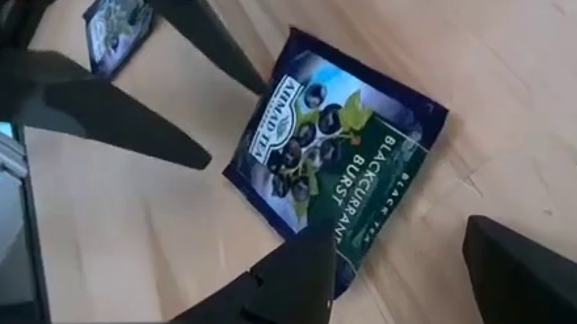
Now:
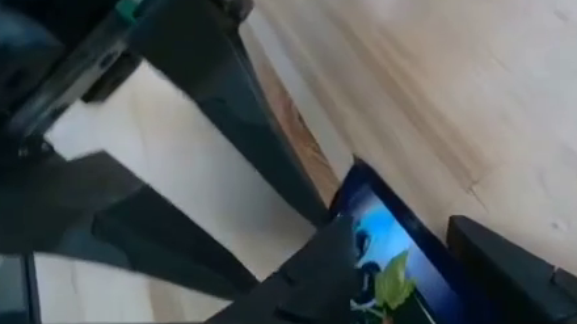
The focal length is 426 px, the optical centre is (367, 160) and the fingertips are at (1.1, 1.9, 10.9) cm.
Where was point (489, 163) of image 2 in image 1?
[486, 153]
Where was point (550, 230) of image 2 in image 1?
[544, 216]
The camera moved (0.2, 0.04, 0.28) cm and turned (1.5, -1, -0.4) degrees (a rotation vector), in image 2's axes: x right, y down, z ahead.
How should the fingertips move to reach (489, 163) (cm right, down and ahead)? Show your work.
In image 1: (486, 153)
Lens distortion: small
Without the rotation = (486, 153) rotated by (-1.5, 1, 0.4) degrees = (494, 165)
Parallax in x = 494 − 489 = 5 px, too small to triangulate
Depth by eye ≈ 10.5 cm
Right of the camera = (x − centre x) × depth / focal length = (489 − 367) × 10.5 / 426 = 3.0 cm
Down from the camera = (y − centre y) × depth / focal length = (163 − 160) × 10.5 / 426 = 0.1 cm
Offset = (right, down, depth) − fingertips = (3.0, 0.1, 10.5) − (1.1, 1.9, 10.9) = (1.9, -1.8, -0.4) cm
Between the fingers? no
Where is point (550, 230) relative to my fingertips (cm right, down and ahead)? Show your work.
In image 1: (544, 216)
Lens distortion: small
Without the rotation = (544, 216) rotated by (-1.5, 1, 0.4) degrees = (553, 229)
Parallax in x = 553 − 550 = 3 px, too small to triangulate
Depth by eye ≈ 9.5 cm
Right of the camera = (x − centre x) × depth / focal length = (550 − 367) × 9.5 / 426 = 4.1 cm
Down from the camera = (y − centre y) × depth / focal length = (230 − 160) × 9.5 / 426 = 1.6 cm
Offset = (right, down, depth) − fingertips = (4.1, 1.6, 9.5) − (1.1, 1.9, 10.9) = (3.0, -0.3, -1.4) cm
Between the fingers? maybe
